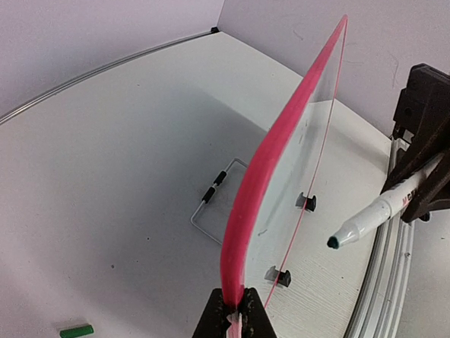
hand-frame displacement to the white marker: 6.4cm right, 3.6cm up and 1.4cm forward
